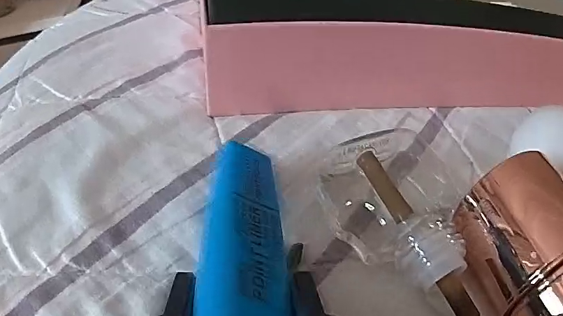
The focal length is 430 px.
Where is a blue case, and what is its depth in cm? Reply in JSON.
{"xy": [242, 299], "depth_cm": 9.9}
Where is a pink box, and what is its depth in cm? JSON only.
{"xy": [464, 19], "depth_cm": 16.8}
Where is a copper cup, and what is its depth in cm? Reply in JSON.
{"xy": [541, 258], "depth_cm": 9.9}
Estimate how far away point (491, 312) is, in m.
0.120
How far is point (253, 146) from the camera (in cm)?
17.7
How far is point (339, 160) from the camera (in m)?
0.169
